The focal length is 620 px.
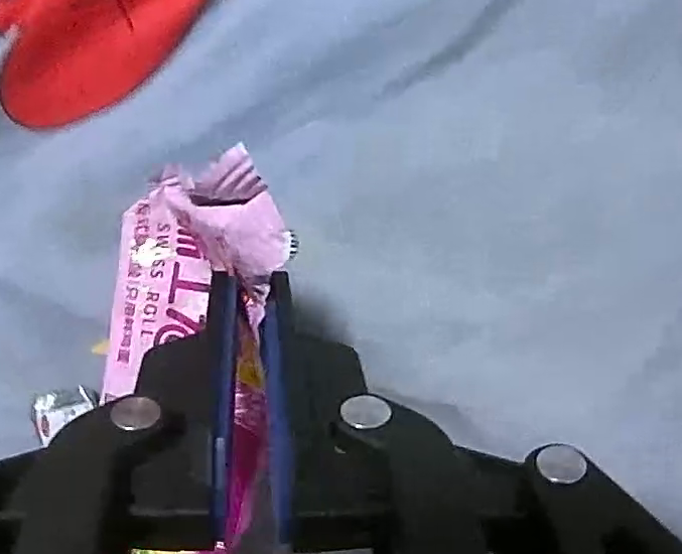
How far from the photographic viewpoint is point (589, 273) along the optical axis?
0.14 meters

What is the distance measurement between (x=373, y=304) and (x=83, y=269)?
8.4 centimetres

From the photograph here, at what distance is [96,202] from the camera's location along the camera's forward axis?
0.17m

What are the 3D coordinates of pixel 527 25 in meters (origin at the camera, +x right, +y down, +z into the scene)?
(0.048, -0.060, 0.140)

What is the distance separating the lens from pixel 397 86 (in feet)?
0.49

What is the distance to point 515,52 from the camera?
0.14 meters

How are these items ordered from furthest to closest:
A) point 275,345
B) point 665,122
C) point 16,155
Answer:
1. point 16,155
2. point 665,122
3. point 275,345

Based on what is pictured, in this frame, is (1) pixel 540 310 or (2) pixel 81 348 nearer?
(1) pixel 540 310

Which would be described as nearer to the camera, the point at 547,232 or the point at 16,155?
the point at 547,232

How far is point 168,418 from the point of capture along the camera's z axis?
0.274 feet

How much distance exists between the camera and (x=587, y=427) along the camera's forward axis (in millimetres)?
136

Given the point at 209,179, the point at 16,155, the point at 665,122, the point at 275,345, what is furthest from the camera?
the point at 16,155

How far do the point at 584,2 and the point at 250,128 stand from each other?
0.09 metres

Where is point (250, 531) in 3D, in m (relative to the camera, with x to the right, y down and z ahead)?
(-0.021, 0.068, 0.153)

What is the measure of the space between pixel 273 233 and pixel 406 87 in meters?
0.05

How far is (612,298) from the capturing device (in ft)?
0.45

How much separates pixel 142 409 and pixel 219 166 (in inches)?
3.43

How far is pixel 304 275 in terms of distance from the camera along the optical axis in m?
0.15

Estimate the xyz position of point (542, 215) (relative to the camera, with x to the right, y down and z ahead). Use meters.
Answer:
(0.048, -0.013, 0.141)

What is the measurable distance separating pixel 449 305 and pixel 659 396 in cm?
5.7

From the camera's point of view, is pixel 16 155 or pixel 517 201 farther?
pixel 16 155

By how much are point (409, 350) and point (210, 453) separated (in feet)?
0.24

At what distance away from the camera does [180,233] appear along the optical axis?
0.14 m
